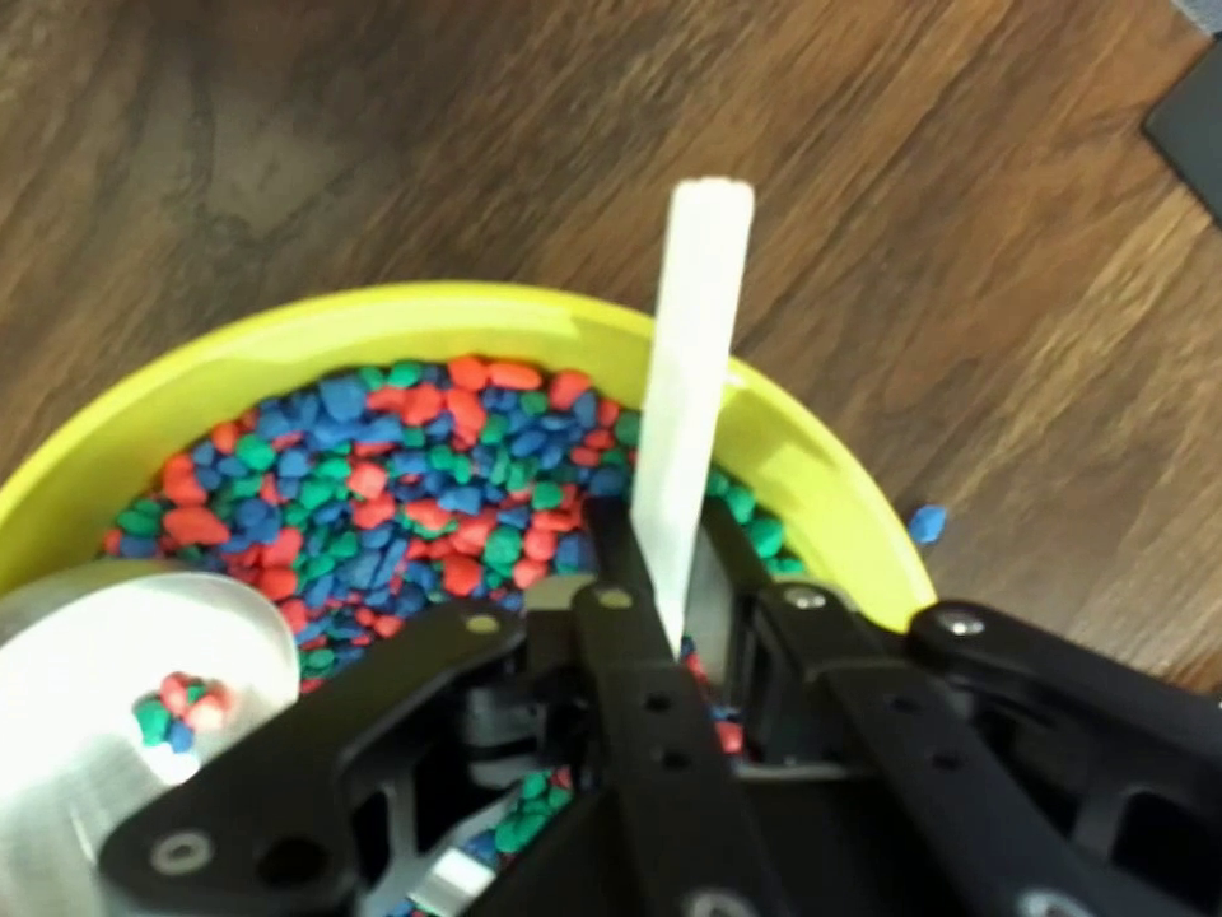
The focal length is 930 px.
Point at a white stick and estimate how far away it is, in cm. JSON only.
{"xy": [710, 208], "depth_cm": 13.2}
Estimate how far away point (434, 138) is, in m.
0.195
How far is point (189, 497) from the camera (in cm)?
16.2
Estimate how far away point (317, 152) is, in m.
0.193
